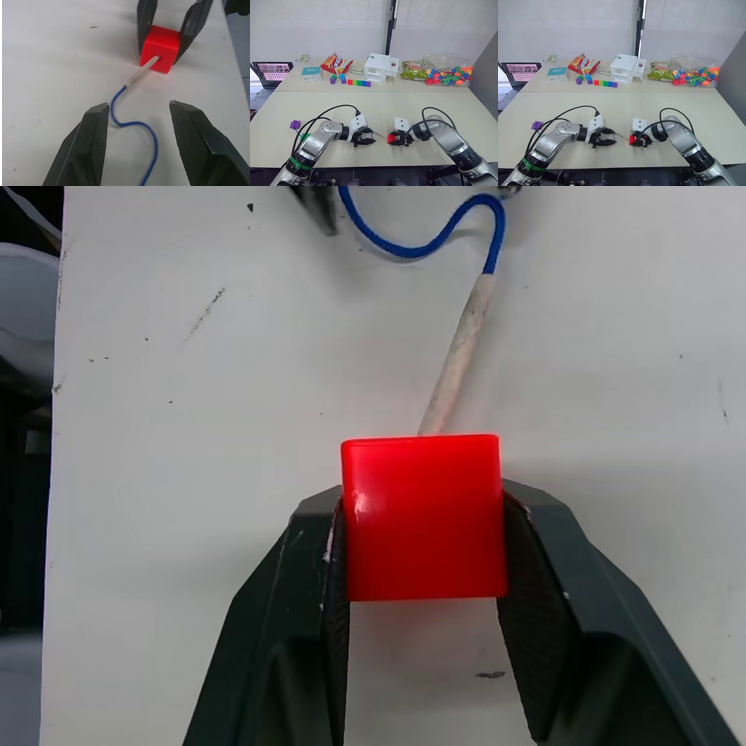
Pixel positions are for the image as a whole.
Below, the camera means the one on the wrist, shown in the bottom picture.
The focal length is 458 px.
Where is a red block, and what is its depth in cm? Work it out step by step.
Pixel: (426, 518)
Opposite edges: (421, 437), (427, 598)
Span in pixels = √((427 - 421)² + (598 - 437)²) = 161 px
Real span ≈ 2.9 cm
Distance = focal length · real span / span in pixels = 458 · 2.9 / 161 = 8.2 cm
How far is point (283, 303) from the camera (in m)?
0.122
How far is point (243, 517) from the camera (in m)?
0.109
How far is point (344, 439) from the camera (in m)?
0.111
